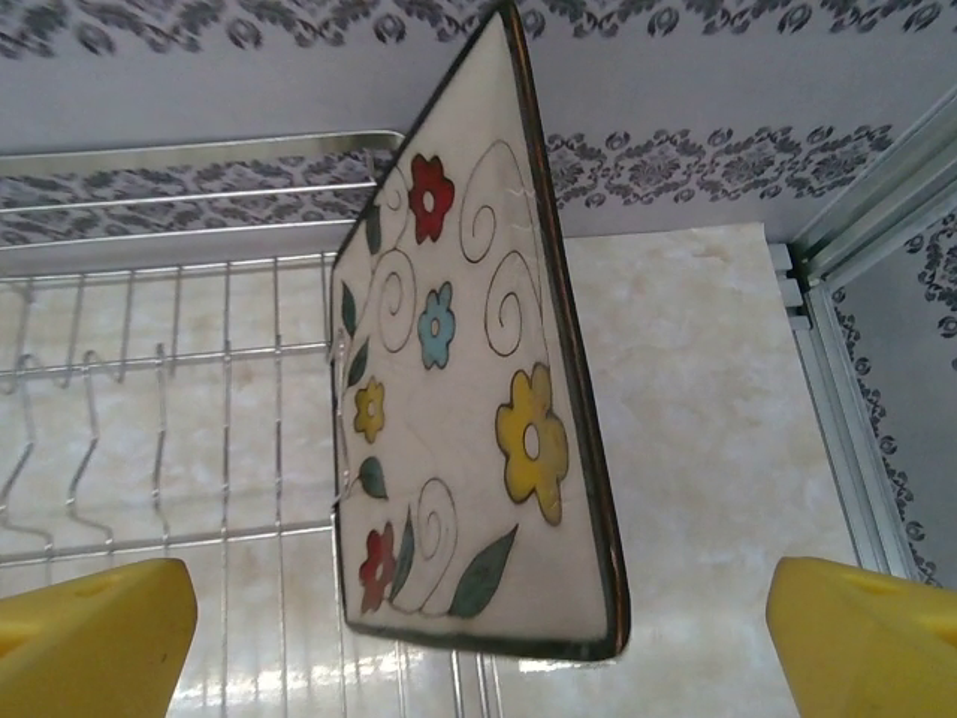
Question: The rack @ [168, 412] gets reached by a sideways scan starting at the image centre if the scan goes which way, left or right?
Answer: left

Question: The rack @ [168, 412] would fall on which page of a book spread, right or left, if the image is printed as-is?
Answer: left

